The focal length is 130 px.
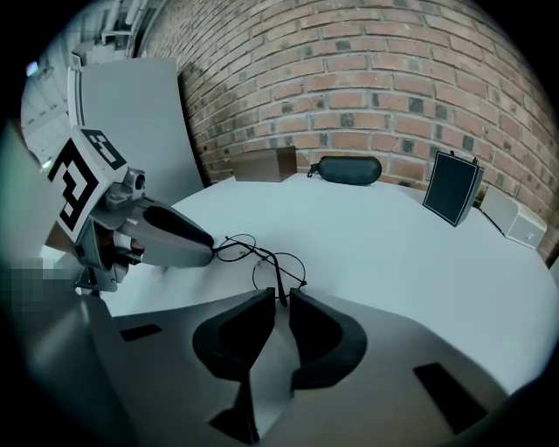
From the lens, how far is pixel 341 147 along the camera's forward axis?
1.140 feet

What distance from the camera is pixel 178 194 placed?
0.59m

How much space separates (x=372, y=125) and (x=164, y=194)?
88.1 centimetres

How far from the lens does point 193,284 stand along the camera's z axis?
0.14m

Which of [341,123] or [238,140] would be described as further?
[238,140]

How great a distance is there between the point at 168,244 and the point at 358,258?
20.0 cm

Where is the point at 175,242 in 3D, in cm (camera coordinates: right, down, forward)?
(-10.4, 1.8, 10.7)

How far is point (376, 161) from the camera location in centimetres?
25.9

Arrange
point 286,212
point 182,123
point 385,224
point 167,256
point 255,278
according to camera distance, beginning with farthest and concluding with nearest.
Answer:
point 182,123 → point 286,212 → point 385,224 → point 255,278 → point 167,256

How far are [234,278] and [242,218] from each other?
0.13 meters

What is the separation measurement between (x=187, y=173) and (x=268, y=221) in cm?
67.9

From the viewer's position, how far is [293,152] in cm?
41.0

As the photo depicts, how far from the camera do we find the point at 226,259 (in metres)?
0.17

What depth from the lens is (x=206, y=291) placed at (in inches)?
5.23

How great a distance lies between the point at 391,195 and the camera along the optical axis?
250 millimetres

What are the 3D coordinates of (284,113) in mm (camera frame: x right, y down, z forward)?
(7, -367, 364)

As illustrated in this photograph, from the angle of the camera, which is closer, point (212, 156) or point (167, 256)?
point (167, 256)
